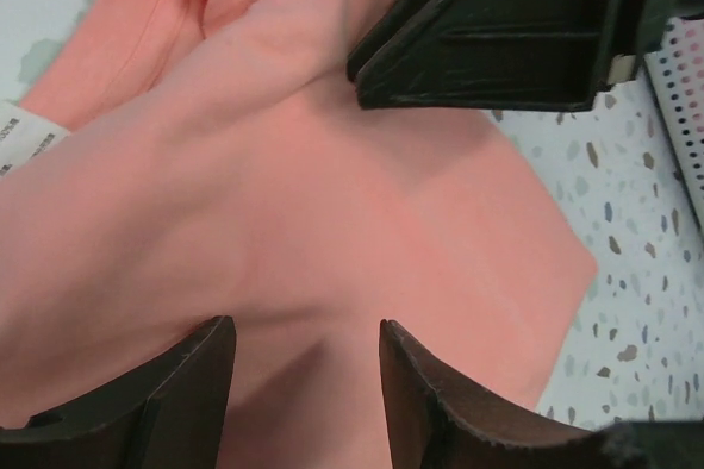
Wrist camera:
Looking at this photo, what's the depth of the small white neck label at (10, 135)? (in millimeters)
142 millimetres
Robot, how far forward along the gripper's axis is the pink cloth at (241, 192) from your fingertips? (in millimeters)
41 millimetres
Align with the small white neck label at (10, 135): left or right?
left
Should the end effector go left or right so it's aligned with the pink cloth at (241, 192)?
left
